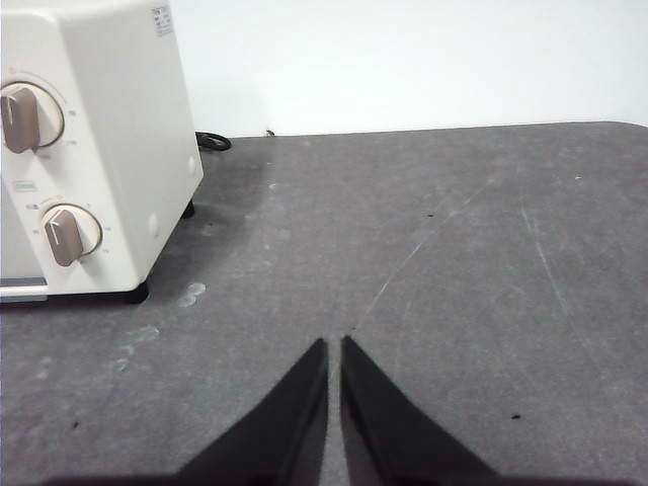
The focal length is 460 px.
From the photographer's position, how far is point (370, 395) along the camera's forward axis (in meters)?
0.088

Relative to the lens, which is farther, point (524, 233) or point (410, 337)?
point (524, 233)

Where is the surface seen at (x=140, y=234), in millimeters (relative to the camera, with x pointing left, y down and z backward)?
(137, -5, -326)

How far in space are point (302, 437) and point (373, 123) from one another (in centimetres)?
66.3

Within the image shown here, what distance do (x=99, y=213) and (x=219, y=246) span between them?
0.142m

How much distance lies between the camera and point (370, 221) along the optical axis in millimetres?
462

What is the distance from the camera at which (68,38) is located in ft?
0.804

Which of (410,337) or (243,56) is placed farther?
(243,56)

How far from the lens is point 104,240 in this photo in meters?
0.303

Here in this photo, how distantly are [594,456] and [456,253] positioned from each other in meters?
0.197

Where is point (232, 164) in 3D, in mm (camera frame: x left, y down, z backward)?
(133, -103, -609)

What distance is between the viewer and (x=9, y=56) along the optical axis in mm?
242

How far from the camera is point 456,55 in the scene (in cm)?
65.2

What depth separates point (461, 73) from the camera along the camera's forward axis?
2.186 feet

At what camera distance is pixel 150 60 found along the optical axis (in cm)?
35.7

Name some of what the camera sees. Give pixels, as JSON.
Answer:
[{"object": "dark cord", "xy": [214, 140]}]

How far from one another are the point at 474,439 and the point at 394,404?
0.614 feet

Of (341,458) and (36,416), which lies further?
(36,416)
